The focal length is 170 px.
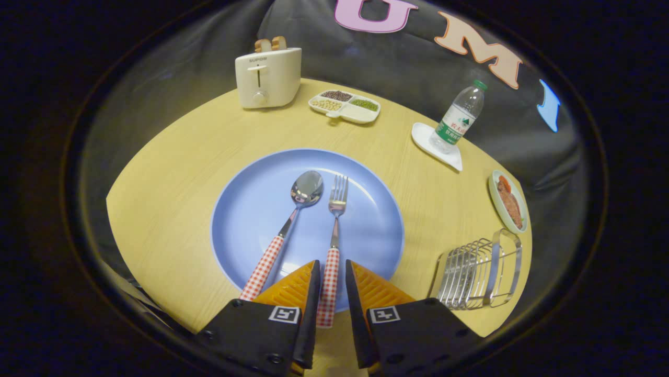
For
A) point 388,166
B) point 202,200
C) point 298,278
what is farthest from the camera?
point 388,166

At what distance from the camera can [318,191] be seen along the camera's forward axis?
0.685 feet

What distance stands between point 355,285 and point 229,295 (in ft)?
0.488

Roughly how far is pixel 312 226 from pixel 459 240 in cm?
23.2

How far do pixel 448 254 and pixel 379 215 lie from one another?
11.9 cm

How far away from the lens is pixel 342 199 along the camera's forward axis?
21.2cm

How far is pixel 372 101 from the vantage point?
1.299 feet

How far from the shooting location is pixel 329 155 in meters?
0.230

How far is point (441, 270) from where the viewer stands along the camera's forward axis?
174mm

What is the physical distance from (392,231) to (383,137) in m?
0.232

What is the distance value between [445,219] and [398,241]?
12.4cm

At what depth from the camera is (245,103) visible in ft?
0.983

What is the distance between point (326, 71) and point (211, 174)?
1.985 ft

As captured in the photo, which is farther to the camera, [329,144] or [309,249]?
[329,144]

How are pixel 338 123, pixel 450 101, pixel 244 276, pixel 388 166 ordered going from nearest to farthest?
pixel 244 276
pixel 388 166
pixel 338 123
pixel 450 101

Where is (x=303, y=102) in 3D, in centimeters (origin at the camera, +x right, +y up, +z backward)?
(-8.6, 26.4, -36.3)

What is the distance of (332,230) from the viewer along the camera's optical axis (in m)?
0.190

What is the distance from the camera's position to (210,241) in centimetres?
13.1

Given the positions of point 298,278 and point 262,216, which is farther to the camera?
point 262,216

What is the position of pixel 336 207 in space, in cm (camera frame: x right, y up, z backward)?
(-0.2, -1.7, -20.4)

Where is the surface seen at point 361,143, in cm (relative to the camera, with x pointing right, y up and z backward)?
(4.4, 11.0, -29.9)

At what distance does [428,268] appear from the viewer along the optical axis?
18.7 cm

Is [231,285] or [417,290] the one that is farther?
[417,290]
